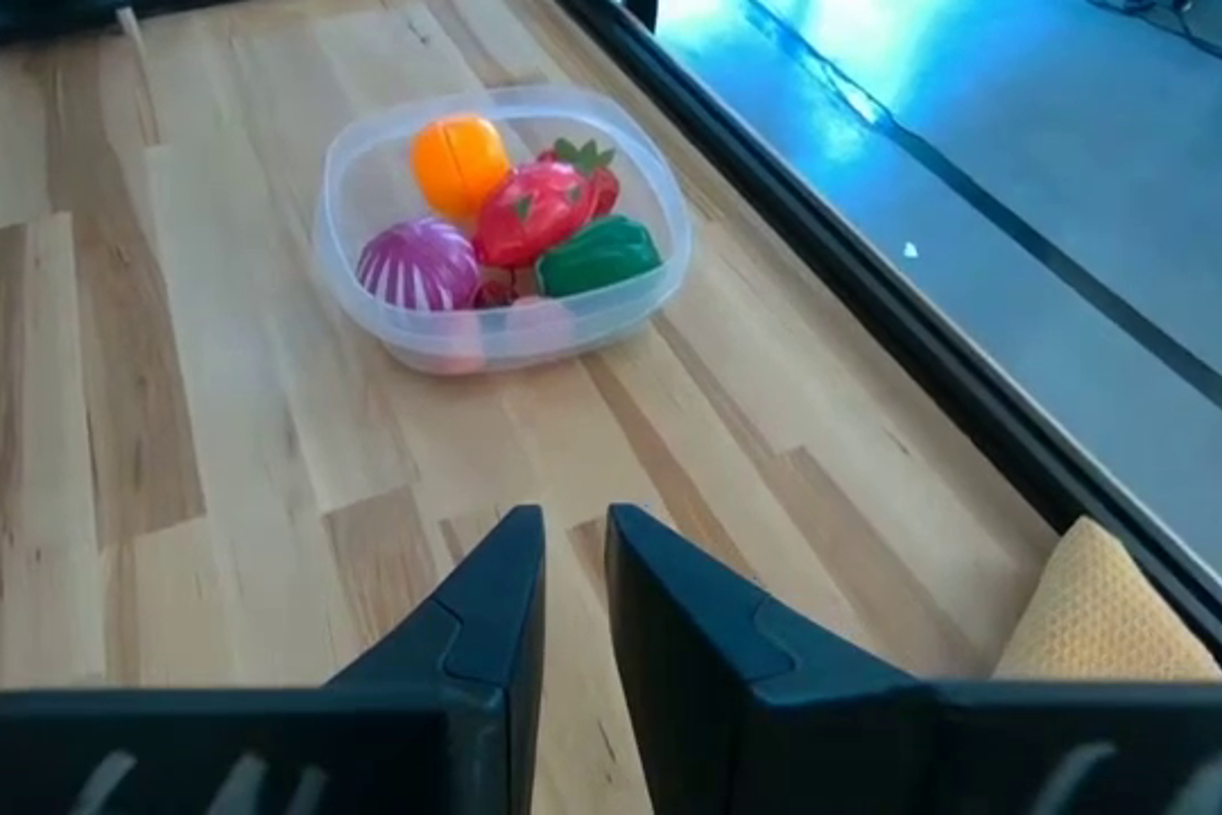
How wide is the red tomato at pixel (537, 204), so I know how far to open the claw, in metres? That'd be about 0.038 m.
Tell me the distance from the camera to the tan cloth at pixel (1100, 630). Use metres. It's 0.248 m away.
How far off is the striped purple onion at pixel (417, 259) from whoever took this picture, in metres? About 0.342 m from the camera.
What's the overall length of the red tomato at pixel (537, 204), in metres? I'd say 0.064 m.
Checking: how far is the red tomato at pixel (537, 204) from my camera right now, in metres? Approximately 0.353 m.
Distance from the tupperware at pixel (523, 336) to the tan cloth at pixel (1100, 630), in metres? roughly 0.235 m
